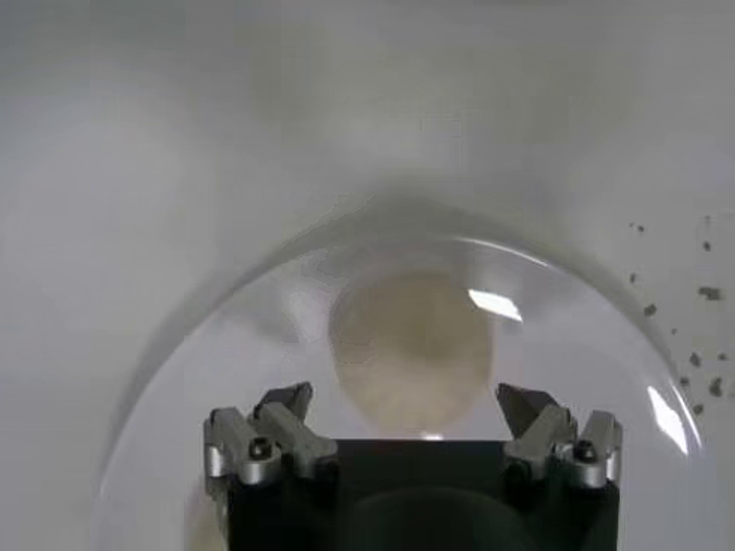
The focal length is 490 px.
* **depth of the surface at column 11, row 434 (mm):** 257
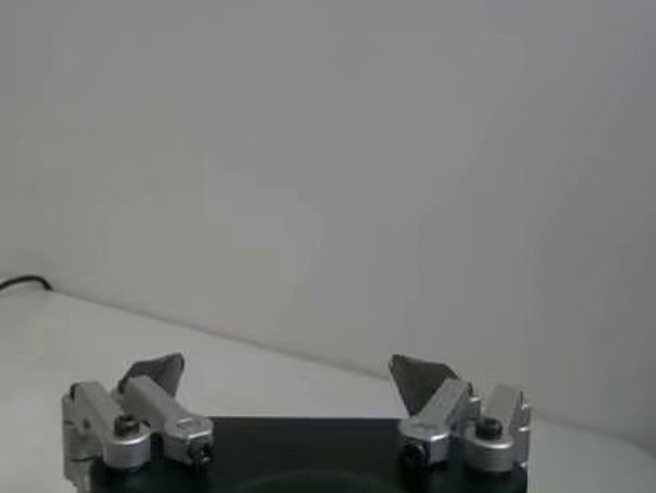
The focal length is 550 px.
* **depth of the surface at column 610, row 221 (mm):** 487
